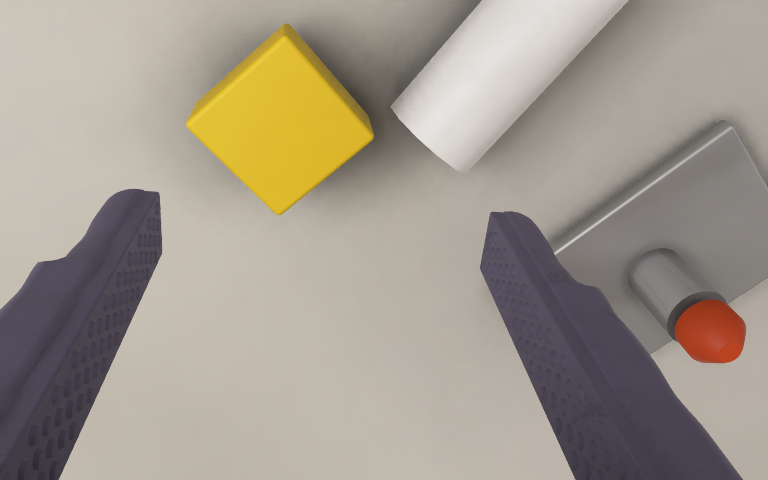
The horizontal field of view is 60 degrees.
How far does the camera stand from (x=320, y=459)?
0.376 meters

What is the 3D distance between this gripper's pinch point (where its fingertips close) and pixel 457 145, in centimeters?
10.2

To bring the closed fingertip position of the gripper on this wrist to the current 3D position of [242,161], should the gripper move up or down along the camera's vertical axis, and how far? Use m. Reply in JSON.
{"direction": "up", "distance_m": 0.027}

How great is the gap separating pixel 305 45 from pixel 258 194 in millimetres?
59

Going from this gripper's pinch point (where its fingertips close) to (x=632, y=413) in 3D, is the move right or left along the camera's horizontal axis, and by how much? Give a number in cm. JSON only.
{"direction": "right", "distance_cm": 5.1}

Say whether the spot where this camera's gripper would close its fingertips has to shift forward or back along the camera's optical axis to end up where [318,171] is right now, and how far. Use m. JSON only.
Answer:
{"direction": "forward", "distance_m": 0.086}

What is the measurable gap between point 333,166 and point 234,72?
1.99 inches

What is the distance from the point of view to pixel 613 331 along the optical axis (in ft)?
0.396

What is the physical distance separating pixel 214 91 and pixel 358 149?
58 millimetres

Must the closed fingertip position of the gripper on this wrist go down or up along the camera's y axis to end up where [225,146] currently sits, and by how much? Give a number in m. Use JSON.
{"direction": "up", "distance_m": 0.032}

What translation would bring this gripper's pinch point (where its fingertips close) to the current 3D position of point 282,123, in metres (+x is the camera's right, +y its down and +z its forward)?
(-0.023, -0.041, 0.076)

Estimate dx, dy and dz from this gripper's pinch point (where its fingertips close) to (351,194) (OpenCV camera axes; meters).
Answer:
(-0.001, -0.019, 0.136)

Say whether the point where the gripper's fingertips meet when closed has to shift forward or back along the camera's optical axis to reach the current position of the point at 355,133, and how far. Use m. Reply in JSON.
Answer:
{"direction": "forward", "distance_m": 0.081}

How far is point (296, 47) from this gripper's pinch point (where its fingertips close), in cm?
9.4

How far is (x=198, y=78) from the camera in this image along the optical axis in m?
0.272

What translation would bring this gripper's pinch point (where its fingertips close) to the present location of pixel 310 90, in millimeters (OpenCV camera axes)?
(-12, -52, 72)

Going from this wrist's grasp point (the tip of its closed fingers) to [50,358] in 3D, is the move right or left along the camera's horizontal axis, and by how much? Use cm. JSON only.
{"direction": "left", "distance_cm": 3.5}

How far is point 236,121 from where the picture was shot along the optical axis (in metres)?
0.242

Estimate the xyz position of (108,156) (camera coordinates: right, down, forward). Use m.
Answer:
(-0.117, -0.035, 0.283)

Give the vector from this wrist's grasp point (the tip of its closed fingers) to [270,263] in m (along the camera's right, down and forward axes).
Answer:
(-0.040, 0.013, 0.148)
